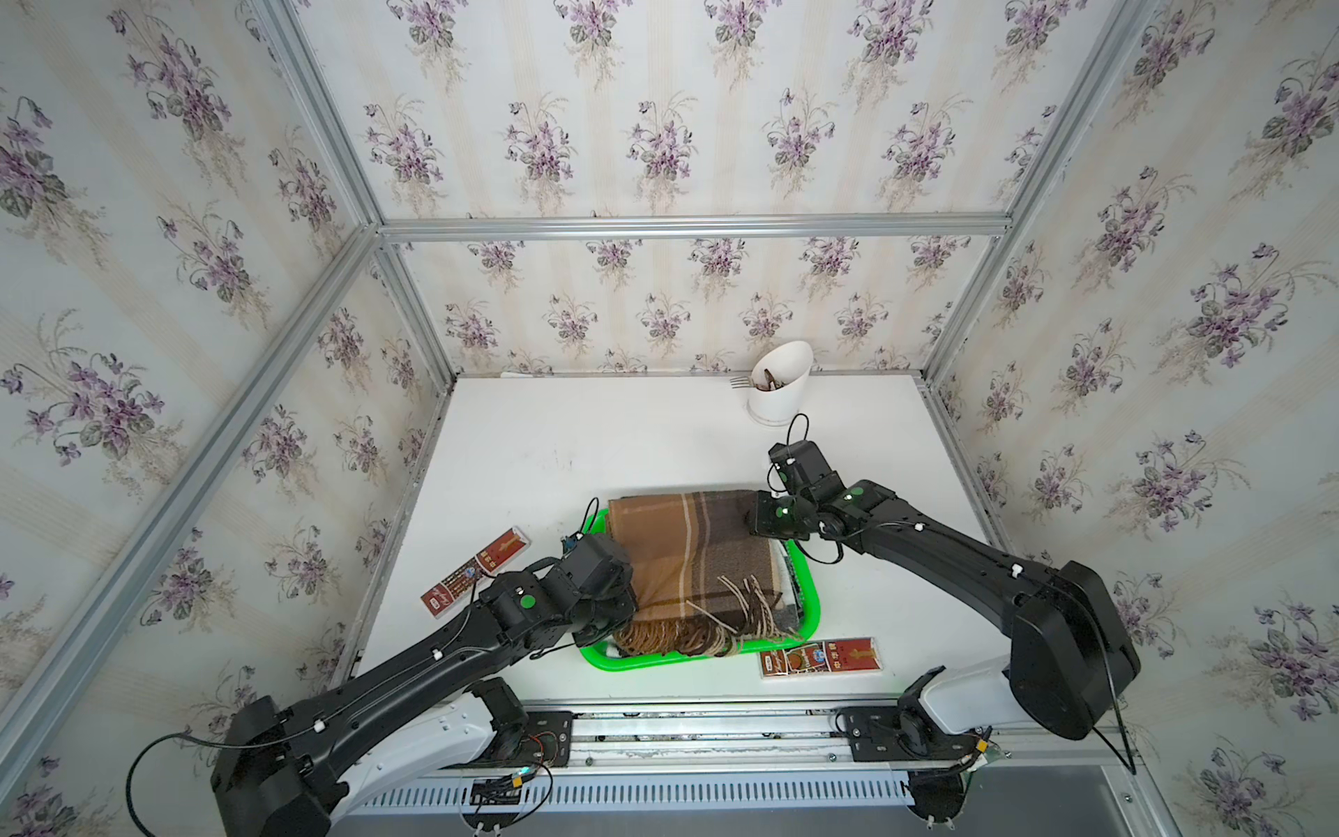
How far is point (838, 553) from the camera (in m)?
0.695
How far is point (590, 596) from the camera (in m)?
0.592
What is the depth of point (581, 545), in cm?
59.5
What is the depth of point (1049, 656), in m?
0.417
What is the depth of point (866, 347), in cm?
123.3
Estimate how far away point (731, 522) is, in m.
0.856
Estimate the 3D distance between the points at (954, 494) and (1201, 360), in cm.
46.0
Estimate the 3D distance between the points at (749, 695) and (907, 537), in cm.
40.7
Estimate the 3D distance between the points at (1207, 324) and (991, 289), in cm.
43.5
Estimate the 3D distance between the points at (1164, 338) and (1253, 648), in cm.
39.8
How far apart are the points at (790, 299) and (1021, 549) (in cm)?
67.8
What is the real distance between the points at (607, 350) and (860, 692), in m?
0.859
